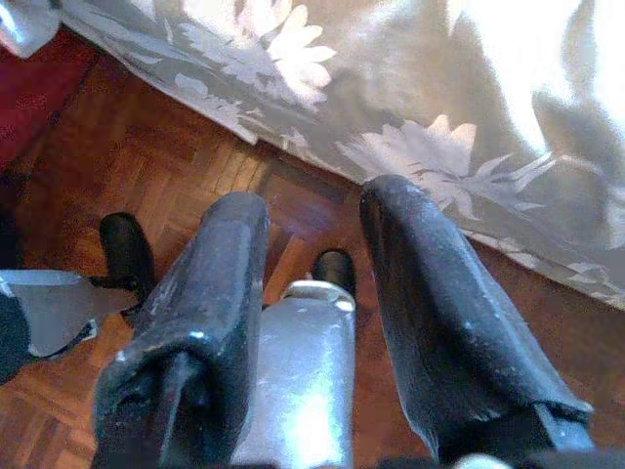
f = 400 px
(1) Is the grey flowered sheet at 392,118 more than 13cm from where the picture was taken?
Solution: Yep.
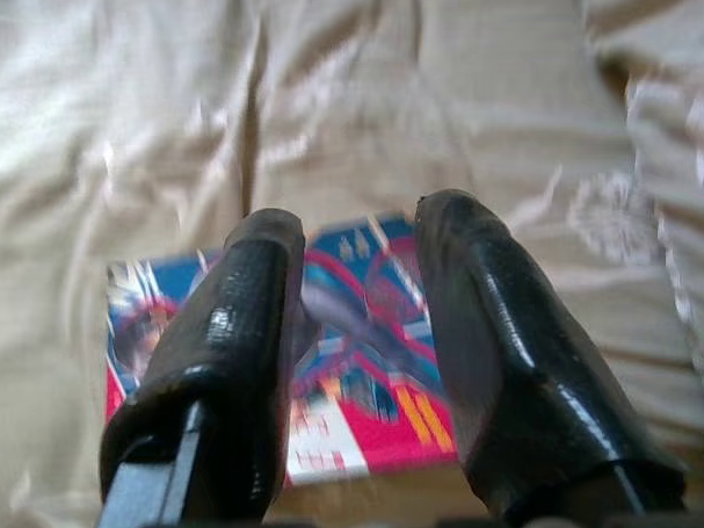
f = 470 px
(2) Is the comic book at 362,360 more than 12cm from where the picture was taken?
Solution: Yep.
